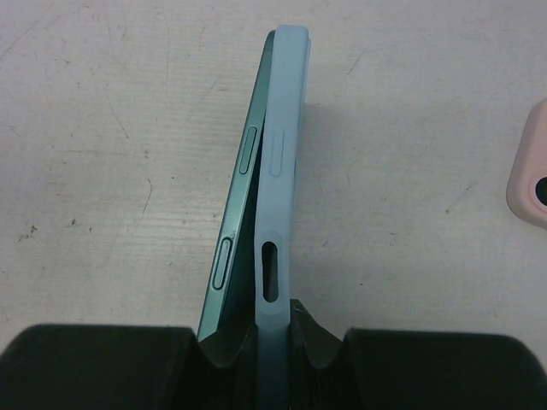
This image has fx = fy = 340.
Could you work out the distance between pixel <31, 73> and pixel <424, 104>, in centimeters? 21.1 centimeters
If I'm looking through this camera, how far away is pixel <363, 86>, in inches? 7.0 inches
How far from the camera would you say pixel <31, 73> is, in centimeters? 18.0 centimeters
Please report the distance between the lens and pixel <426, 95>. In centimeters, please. 17.7 centimeters
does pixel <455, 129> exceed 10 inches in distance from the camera No
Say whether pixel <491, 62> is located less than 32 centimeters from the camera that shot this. Yes
